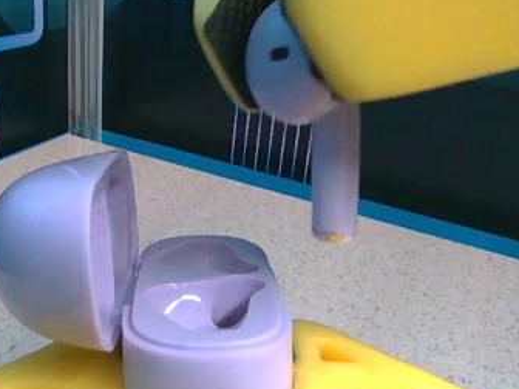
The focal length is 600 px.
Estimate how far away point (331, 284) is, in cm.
57.1
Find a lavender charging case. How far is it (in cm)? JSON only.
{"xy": [195, 306], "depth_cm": 7.1}
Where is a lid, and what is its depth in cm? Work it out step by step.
Position in the image: (62, 224)
Edges: (62, 162), (62, 341)
Apparent size = 341 − 162 = 179 px
Actual size ≈ 2.2 cm
Depth = focal length × actual size / apparent size = 600 × 2.2 / 179 = 7.4 cm
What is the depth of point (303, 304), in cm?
53.8
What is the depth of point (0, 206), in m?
0.072
